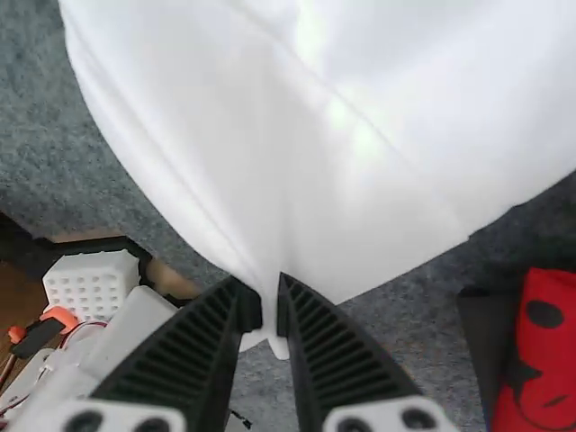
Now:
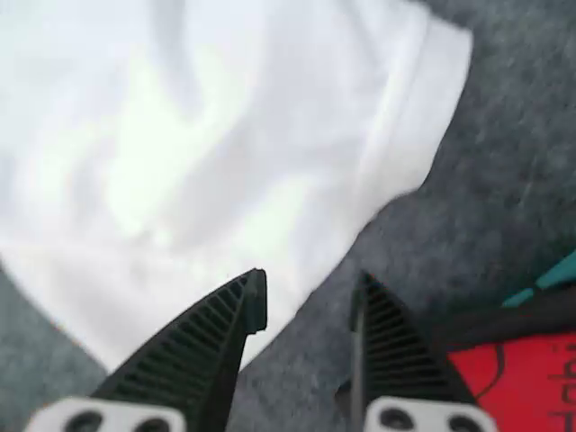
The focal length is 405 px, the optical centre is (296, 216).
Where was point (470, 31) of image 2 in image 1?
out of view
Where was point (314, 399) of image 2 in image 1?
[405, 302]
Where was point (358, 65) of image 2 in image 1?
out of view
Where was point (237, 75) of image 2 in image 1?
out of view
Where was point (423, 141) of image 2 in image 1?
out of view
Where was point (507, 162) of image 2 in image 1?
out of view
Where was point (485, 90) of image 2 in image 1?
out of view
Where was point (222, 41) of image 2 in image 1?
out of view
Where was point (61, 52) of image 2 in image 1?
out of view
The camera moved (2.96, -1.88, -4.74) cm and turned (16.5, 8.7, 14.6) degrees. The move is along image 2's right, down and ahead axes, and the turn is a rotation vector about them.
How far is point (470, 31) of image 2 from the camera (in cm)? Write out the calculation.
Same point in image 1: out of view, so can't triangulate
Estimated depth ≈ 16.8 cm
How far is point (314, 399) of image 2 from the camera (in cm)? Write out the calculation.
Same point in image 1: (405, 302)
Lens distortion: small
Without the rotation = (405, 302) rotated by (-16.5, -8.7, -14.6) degrees = (383, 403)
Disparity in x = 383 - 314 = 69 px
Pixels from centre = 383 - 296 = 87 px
Depth = (focal length × move right - pixels from centre × move ahead) / disparity = (405 × 2.96 - 87 × (-4.74)) / 69 = (1198.8 - (-412.38)) / 69 = 1611.18 / 69 = 23.4 cm
